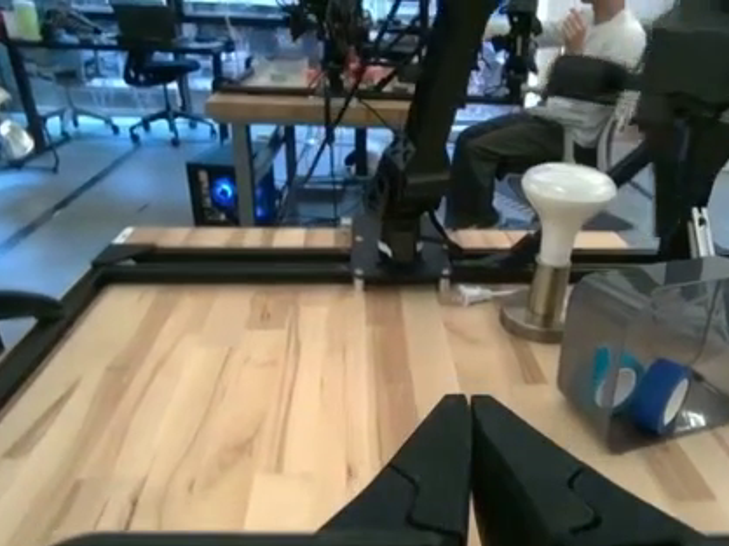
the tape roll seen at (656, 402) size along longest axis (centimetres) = 6.1
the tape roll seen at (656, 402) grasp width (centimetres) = 4.1
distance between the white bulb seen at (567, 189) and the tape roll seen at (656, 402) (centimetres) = 21.7
